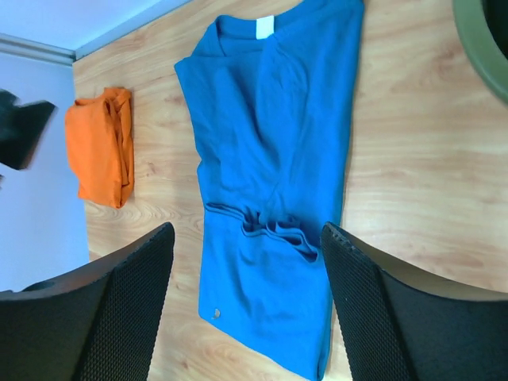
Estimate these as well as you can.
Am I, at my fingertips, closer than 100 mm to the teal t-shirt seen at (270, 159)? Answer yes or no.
no
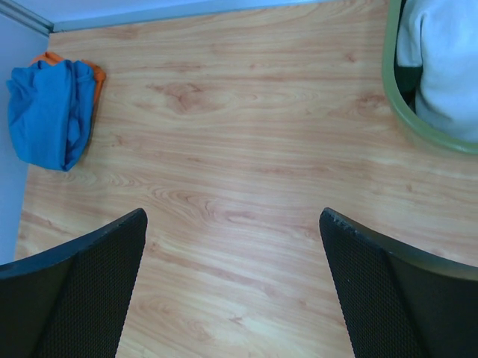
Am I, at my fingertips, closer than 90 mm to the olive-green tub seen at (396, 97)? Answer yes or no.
no
